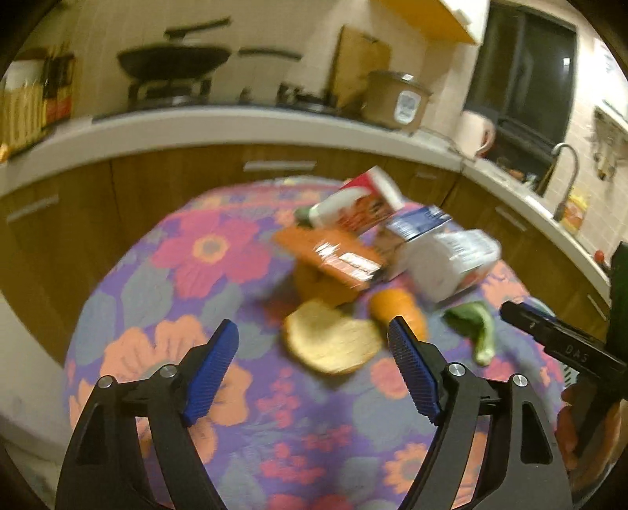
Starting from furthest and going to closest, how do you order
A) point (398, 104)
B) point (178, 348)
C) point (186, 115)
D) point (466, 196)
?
point (466, 196) > point (398, 104) > point (186, 115) > point (178, 348)

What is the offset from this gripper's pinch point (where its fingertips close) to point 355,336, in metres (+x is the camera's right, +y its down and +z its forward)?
(0.031, 0.023, 0.043)

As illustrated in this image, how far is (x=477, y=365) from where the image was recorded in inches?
7.12

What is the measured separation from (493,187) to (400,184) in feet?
1.312

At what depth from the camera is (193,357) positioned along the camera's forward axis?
0.258ft

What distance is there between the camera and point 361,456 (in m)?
0.115

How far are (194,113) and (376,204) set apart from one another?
11.31 inches

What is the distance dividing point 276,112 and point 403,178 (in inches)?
16.38

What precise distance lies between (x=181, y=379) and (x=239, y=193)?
1.045 ft

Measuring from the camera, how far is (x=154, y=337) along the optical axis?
149 millimetres

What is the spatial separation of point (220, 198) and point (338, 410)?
0.303 metres

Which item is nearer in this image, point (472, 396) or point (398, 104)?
point (472, 396)

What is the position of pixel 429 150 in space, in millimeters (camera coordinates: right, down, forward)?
(331, -316, 589)

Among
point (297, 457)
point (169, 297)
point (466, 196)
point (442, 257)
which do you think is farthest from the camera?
point (466, 196)

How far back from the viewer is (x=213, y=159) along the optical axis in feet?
1.112

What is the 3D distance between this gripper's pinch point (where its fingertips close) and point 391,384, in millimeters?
90

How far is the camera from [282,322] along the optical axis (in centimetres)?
18.9

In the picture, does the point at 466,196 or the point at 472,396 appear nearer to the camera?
the point at 472,396

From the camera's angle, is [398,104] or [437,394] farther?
[398,104]

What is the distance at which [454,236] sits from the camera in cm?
23.5

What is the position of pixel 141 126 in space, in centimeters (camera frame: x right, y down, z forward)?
(-24.2, -18.8, 23.5)

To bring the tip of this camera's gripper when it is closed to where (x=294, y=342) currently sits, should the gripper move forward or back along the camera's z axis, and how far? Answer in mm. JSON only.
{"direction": "forward", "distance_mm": 30}

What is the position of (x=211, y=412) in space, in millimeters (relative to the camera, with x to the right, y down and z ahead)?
(-66, 97, 121)

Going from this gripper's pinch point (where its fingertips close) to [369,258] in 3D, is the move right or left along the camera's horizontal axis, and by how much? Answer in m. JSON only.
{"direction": "right", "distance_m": 0.041}

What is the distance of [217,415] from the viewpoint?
0.121 metres

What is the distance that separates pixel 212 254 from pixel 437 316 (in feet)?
0.796

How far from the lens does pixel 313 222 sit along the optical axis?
23.9 centimetres
